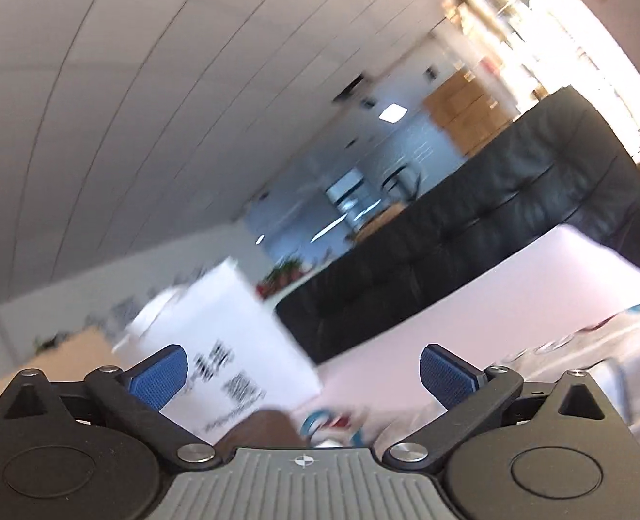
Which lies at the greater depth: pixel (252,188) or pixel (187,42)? From the camera's viewpoint, the farther of pixel (252,188) and pixel (187,42) is pixel (252,188).
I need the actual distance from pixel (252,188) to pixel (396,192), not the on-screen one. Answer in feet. Taking depth into account, pixel (252,188) and pixel (396,192) are 10.0 ft apart.
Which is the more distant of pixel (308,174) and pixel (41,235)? Measured from the camera, the farther of pixel (308,174) and pixel (41,235) is pixel (308,174).
